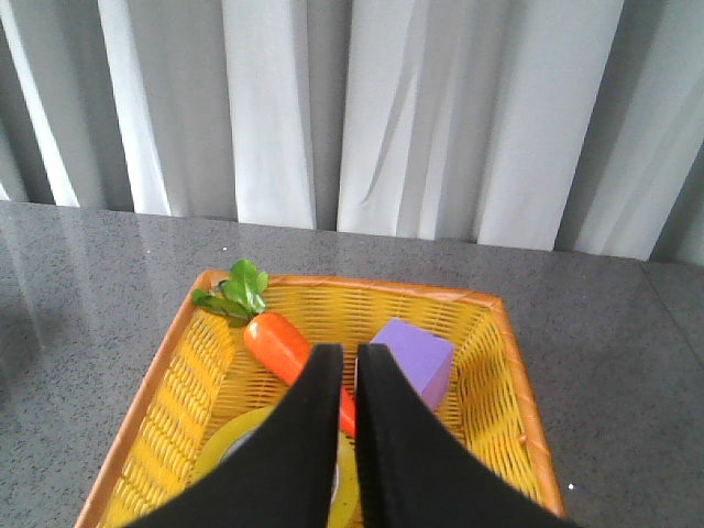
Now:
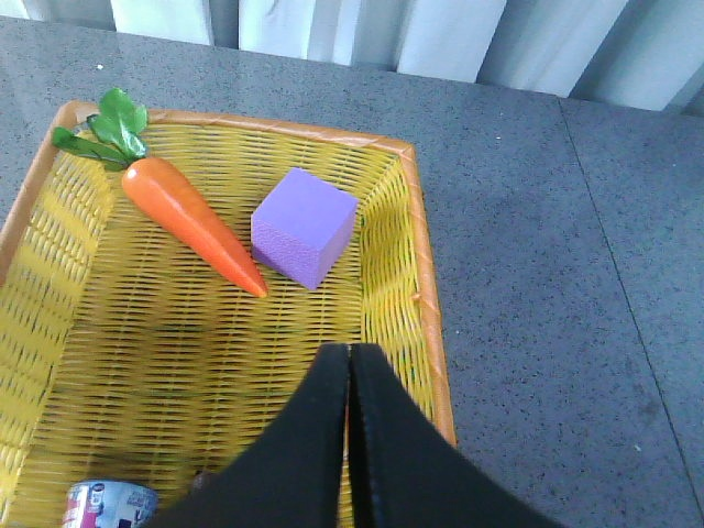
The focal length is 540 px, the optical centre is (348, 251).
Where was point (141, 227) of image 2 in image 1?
[255, 376]
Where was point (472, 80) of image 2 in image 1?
[550, 248]
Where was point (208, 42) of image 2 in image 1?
[312, 227]
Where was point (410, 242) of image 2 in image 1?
[510, 386]
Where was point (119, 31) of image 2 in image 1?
[240, 222]
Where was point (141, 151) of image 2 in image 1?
[261, 307]
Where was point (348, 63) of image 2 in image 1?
[432, 238]
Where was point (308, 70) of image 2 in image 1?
[397, 245]
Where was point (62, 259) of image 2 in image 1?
[189, 401]
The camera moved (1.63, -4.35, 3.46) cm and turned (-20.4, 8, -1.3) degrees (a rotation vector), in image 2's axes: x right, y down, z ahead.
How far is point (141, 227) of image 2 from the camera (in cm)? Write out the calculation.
In image 1: (255, 376)
Lens distortion: small
Corrected for the turn = (255, 376) rotated by (20.4, -8, 1.3) degrees = (176, 179)
Disparity in y = 179 - 227 = -48 px
Pixels from centre = 179 - 251 = -72 px
Depth = (focal length * move down - pixels from centre * move ahead) / disparity = (540 * (-4.35) - (-72) * 3.46) / (-48) = (-2349 - (-249.12)) / (-48) = -2099.88 / (-48) = 43.7 cm
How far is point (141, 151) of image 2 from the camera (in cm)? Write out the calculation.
In image 1: (261, 307)
Lens distortion: small
Corrected for the turn = (261, 307) rotated by (20.4, -8, 1.3) degrees = (178, 107)
Disparity in y = 107 - 151 = -44 px
Pixels from centre = 107 - 251 = -144 px
Depth = (focal length * move down - pixels from centre * move ahead) / disparity = (540 * (-4.35) - (-144) * 3.46) / (-44) = (-2349 - (-498.24)) / (-44) = -1850.76 / (-44) = 42.1 cm
